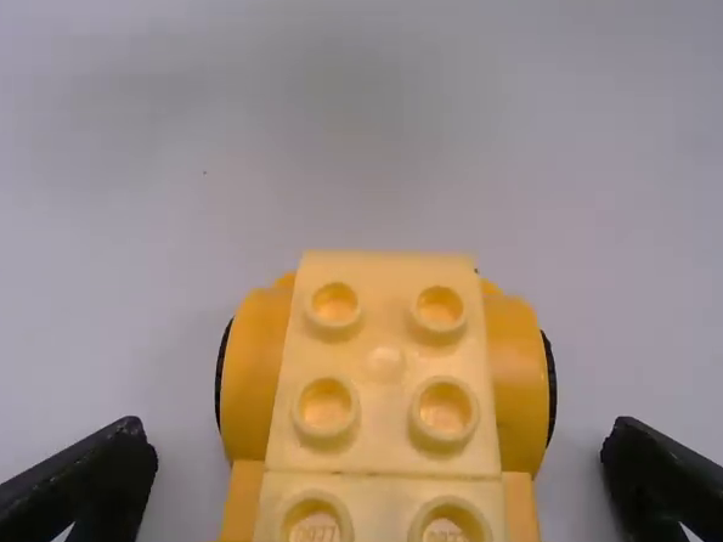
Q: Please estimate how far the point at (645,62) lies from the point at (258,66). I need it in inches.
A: 6.4
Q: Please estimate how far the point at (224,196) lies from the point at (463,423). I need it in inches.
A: 4.3
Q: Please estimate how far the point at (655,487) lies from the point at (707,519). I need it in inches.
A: 0.5
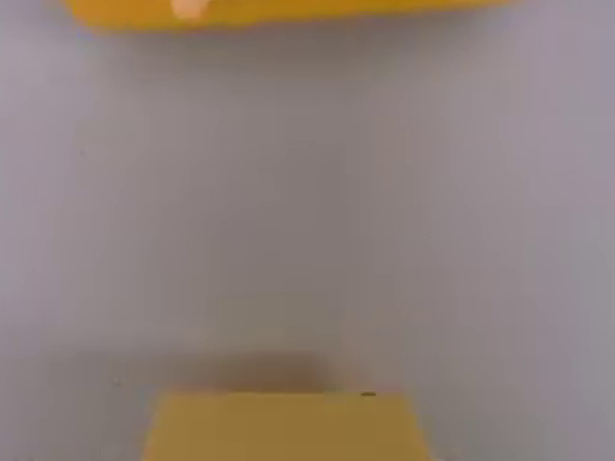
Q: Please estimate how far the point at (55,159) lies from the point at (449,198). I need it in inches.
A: 2.1
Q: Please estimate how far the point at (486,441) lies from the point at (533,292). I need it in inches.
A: 0.9
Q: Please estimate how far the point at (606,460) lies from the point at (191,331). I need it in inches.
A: 2.5
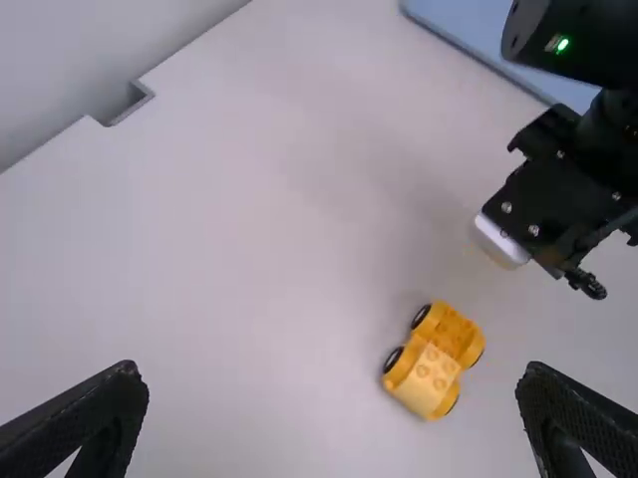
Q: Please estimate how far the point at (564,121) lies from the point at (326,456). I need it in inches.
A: 11.8
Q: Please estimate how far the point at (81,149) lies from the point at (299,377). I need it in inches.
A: 12.0
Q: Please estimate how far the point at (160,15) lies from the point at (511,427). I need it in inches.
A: 21.7
